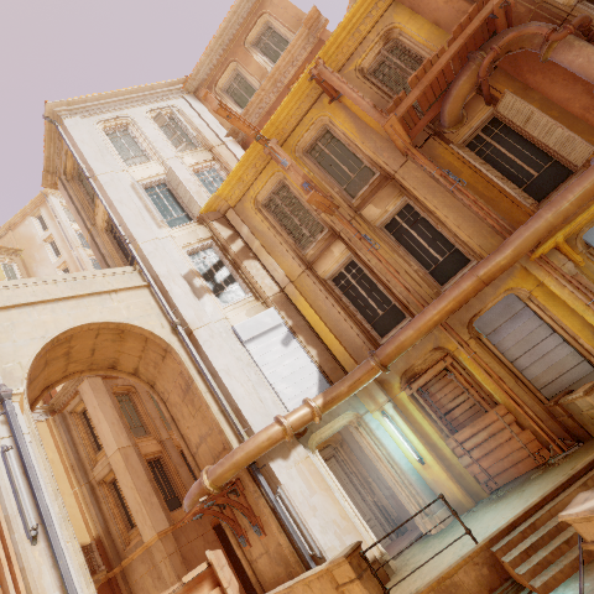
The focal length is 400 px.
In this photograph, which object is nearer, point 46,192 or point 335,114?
point 335,114

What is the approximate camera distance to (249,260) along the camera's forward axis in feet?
45.0

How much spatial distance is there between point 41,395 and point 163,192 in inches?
340

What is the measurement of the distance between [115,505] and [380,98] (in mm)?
19239

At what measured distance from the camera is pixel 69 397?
18.7m

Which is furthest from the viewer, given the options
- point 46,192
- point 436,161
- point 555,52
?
point 46,192

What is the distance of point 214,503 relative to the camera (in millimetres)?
9936

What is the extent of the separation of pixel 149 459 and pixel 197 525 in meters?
3.72

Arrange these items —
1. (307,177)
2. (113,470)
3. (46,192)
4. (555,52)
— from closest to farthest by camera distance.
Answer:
(555,52), (307,177), (113,470), (46,192)

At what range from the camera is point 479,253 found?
1067 centimetres

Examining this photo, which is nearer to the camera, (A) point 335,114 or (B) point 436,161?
(B) point 436,161

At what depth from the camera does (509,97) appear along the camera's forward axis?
1049 centimetres

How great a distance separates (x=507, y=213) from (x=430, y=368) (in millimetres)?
4356

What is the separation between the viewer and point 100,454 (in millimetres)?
17774

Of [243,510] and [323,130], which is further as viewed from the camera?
[323,130]

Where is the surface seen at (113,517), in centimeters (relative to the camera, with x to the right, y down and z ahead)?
(-823, 987, 1664)

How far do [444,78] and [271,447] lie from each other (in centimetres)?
1016

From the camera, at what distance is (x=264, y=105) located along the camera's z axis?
16975mm

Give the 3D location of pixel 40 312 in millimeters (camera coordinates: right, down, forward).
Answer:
(-6951, 423, 10154)

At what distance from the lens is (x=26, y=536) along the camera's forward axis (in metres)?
5.87

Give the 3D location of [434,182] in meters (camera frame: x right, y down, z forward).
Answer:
(3.70, -3.09, 11.27)

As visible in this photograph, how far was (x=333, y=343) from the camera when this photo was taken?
39.7ft

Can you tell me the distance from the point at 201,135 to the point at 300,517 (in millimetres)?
15346
